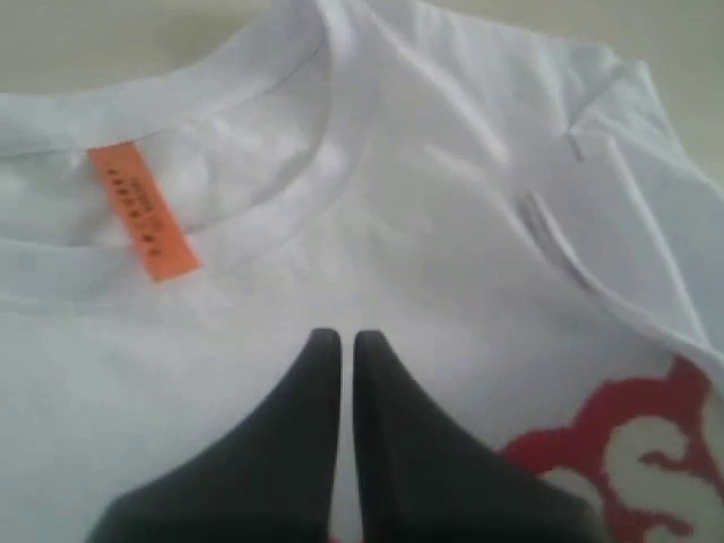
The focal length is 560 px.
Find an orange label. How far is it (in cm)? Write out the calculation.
Location: (143, 213)
Opposite edges: (121, 221), (164, 198)
Size in the image = √((164 - 121)² + (221 - 198)²) = 49 px
Actual size ≈ 1.4 cm
Distance from the camera = focal length × actual size / size in the image = 560 × 1.4 / 49 = 16.0 cm
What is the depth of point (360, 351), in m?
0.10
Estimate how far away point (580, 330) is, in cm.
20.2
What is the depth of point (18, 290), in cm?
15.2
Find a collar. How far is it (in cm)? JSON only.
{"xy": [283, 208], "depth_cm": 18.8}
